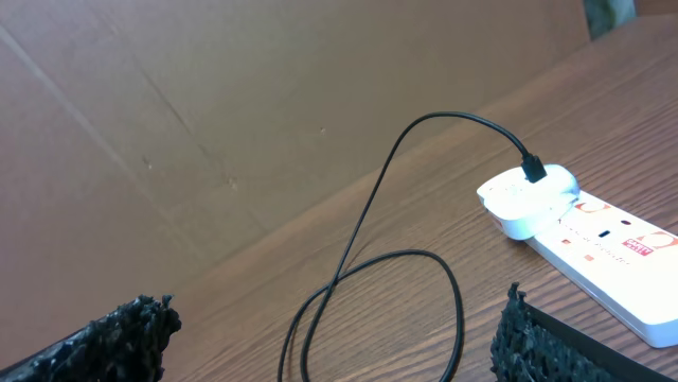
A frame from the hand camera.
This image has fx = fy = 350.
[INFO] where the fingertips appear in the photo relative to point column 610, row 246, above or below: Below
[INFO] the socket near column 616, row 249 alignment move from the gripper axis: Right by 193 millimetres, then down by 65 millimetres
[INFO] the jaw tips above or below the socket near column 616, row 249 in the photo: Below
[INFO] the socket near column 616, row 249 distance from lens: 236 millimetres
